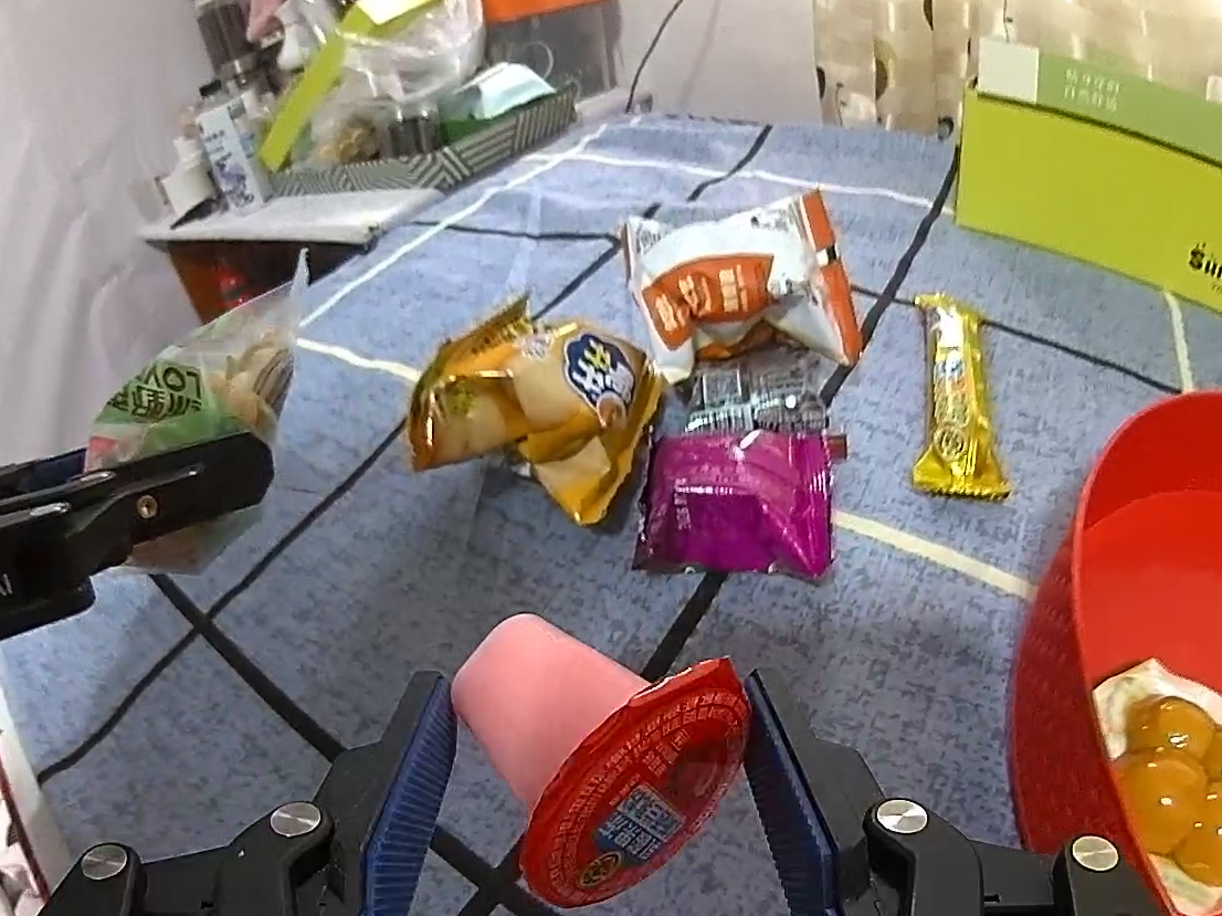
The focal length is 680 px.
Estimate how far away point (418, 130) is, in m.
0.607
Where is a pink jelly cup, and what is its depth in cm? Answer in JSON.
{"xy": [596, 750], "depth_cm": 8.5}
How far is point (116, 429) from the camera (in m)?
0.154
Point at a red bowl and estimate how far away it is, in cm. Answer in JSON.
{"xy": [1148, 464], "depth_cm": 17.8}
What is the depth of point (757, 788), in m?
0.101
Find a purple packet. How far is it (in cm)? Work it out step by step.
Location: (736, 506)
Edge pixels: (643, 496), (830, 506)
Size in pixels = √((830 − 643)² + (506 − 496)²) = 187 px
Physical size ≈ 5.8 cm
Depth = focal length × physical size ÷ size in pixels = 680 × 5.8 ÷ 187 = 21.1 cm
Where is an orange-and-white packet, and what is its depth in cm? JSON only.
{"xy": [740, 286], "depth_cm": 24.1}
